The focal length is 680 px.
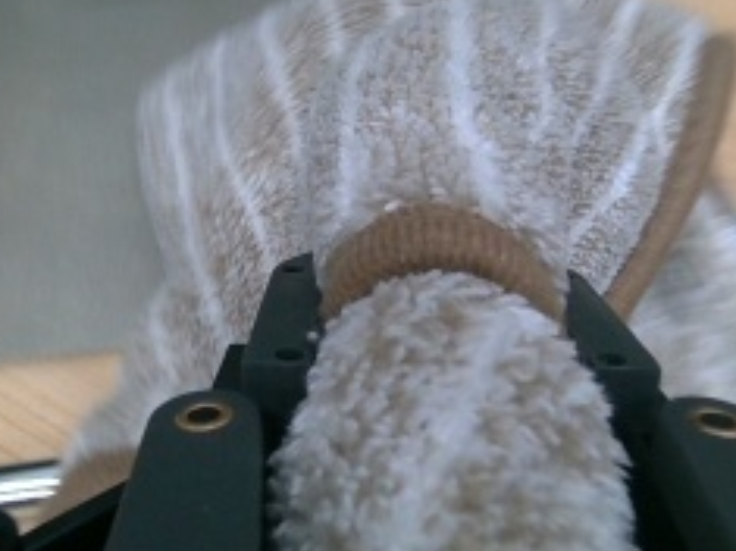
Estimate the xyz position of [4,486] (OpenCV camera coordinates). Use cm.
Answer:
(-6.7, 3.9, 12.4)

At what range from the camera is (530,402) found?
68 mm

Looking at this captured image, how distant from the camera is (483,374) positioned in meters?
0.070

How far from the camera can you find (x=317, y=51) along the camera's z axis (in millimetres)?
122

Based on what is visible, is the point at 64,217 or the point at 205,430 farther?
the point at 64,217

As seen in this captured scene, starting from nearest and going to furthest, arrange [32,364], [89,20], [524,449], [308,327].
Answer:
[524,449] < [308,327] < [32,364] < [89,20]

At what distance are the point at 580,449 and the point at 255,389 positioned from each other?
0.118ft

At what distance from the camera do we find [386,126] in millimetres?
100

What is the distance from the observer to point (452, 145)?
0.318ft

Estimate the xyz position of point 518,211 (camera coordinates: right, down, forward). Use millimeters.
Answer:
(20, -9, 92)

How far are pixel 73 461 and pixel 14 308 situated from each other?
1.88 inches

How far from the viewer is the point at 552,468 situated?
0.063 metres

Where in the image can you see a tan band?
(440, 245)

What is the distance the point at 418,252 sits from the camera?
0.083 metres

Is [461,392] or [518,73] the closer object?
[461,392]

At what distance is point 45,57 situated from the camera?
0.196 metres

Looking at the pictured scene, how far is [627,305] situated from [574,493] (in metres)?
0.059

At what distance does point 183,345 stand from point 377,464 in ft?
0.166
